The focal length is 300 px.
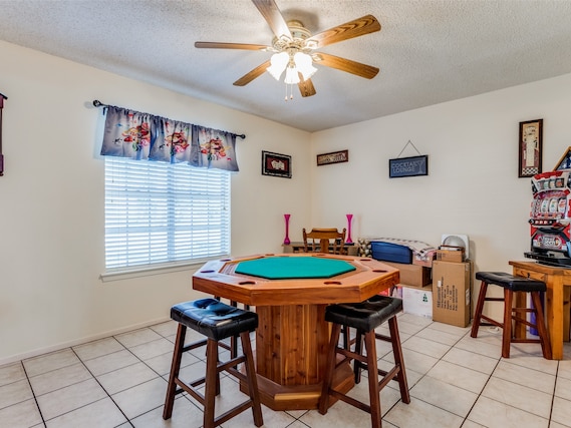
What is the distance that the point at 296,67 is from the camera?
6.99 feet

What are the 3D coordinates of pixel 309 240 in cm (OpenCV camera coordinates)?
(38, 41, 482)

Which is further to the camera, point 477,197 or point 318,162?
point 318,162

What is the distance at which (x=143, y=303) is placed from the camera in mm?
3208

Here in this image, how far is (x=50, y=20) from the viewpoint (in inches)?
84.4

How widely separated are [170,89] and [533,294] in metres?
4.11

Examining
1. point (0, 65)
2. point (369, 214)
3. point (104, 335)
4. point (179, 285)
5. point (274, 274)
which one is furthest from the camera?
point (369, 214)

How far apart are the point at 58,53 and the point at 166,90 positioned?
0.99 metres

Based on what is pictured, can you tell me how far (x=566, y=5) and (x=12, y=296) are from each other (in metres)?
4.57

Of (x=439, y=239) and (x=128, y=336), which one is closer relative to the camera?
(x=128, y=336)

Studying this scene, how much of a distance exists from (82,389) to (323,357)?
169cm

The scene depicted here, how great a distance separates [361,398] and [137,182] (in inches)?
112

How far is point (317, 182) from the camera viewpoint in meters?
5.09

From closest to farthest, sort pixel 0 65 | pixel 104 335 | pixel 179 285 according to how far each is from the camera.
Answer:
pixel 0 65
pixel 104 335
pixel 179 285

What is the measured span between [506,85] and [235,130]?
10.3 ft

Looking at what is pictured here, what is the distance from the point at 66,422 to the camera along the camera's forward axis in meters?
1.76

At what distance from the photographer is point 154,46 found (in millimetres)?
2483

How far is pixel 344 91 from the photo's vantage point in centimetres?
339

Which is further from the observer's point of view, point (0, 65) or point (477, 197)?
point (477, 197)

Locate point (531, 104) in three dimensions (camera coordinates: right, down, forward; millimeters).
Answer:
(2560, -1141, 3200)

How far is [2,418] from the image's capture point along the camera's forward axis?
178cm

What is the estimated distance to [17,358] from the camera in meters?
2.45

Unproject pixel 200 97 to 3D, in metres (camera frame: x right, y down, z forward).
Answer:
(-1.02, -1.39, 3.61)
